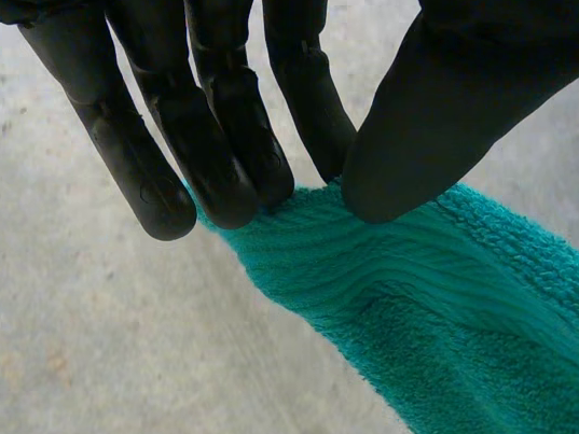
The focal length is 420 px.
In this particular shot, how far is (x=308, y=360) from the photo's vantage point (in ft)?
2.309

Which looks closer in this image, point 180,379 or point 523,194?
point 180,379

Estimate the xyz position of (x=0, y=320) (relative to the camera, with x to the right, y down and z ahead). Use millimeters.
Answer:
(-408, 146, 578)

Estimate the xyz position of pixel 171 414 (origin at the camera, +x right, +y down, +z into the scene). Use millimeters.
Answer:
(-175, 295, 614)

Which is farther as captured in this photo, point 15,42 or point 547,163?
point 547,163

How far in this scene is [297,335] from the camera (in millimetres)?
710

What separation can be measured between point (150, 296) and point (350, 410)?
0.383 metres

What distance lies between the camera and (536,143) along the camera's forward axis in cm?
101.5

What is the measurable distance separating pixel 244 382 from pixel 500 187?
0.697 m

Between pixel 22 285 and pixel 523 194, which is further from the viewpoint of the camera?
pixel 523 194

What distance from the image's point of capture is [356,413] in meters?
0.705

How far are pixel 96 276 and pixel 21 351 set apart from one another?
0.467ft

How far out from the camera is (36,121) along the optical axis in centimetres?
66.9

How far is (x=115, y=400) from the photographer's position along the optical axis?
0.595 metres

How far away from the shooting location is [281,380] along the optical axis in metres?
0.680

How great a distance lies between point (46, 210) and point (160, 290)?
0.693ft

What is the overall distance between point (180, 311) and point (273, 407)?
21.4 cm

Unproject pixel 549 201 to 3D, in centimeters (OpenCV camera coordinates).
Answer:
(60.1, -3.4, 98.9)

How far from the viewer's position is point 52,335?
1.945ft

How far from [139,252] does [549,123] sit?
3.244ft

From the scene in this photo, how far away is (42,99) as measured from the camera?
68.2cm
